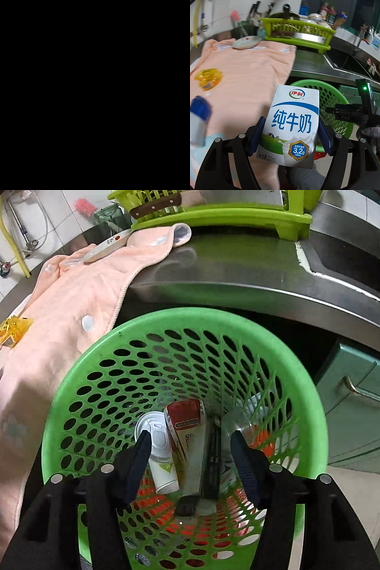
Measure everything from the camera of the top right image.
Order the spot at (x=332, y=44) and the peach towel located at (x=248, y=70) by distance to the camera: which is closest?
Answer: peach towel located at (x=248, y=70)
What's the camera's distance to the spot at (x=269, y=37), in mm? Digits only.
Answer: 419
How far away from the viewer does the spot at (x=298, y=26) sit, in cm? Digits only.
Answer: 36.6
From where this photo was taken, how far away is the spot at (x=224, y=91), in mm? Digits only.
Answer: 227
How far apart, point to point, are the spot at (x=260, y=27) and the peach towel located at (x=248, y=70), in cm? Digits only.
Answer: 38.8
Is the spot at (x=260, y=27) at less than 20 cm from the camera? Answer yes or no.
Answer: No.
